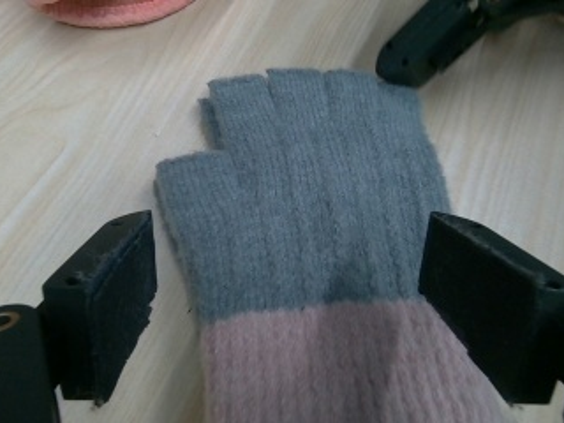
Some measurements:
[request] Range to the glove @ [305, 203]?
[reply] 5.7 inches.
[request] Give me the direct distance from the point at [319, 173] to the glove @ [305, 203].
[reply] 0.6 inches.
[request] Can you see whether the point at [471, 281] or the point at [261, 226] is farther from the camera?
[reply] The point at [261, 226].
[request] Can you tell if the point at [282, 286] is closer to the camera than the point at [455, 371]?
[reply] No.
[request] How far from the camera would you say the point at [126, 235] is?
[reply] 3.2 inches.
